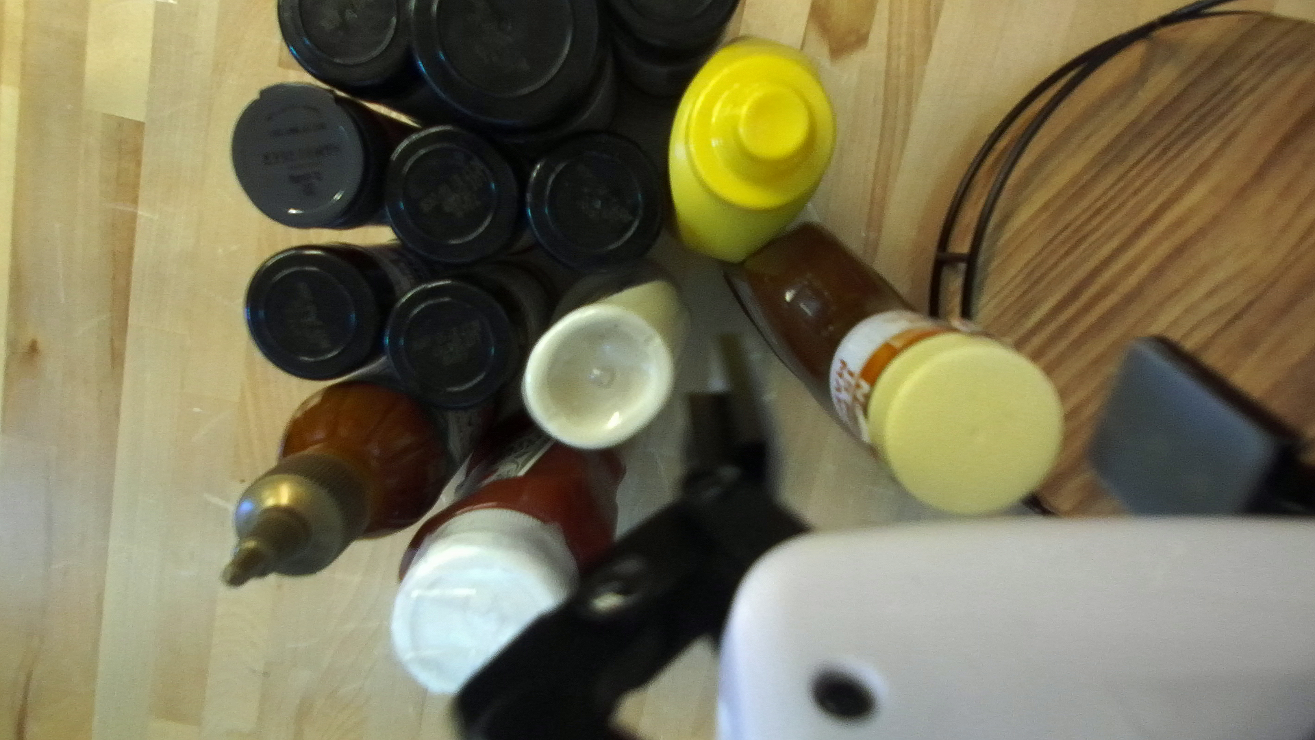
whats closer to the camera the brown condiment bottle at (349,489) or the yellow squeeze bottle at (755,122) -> the yellow squeeze bottle
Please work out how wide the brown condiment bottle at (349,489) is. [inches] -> 2.7 inches
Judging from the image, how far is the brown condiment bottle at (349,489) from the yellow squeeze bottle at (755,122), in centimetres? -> 15.1 centimetres
